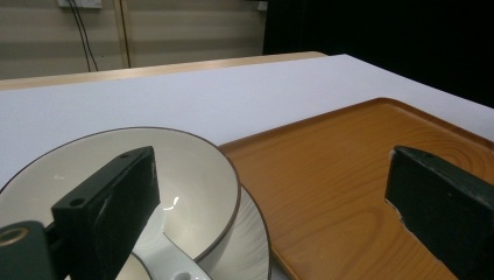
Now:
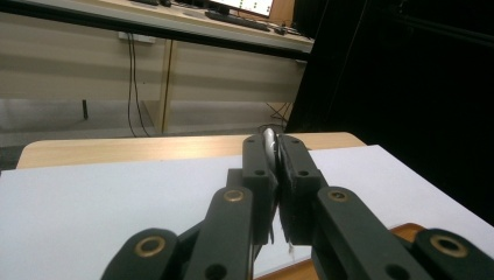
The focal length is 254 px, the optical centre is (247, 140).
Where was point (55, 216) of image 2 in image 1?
out of view
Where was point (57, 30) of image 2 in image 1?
out of view
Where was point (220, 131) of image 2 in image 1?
hidden
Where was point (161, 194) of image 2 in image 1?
[119, 102]
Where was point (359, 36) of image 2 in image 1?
out of view
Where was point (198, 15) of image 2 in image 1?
out of view
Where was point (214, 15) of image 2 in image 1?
out of view
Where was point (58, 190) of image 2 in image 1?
[0, 109]
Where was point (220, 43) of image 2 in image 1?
out of view
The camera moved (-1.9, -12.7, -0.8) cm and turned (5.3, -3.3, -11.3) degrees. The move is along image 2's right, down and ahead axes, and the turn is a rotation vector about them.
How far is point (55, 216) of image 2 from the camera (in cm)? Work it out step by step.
In image 1: out of view, so can't triangulate
Depth by eye ≈ 29.4 cm
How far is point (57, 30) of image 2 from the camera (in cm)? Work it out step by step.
In image 1: out of view, so can't triangulate
Depth by eye ≈ 107.3 cm
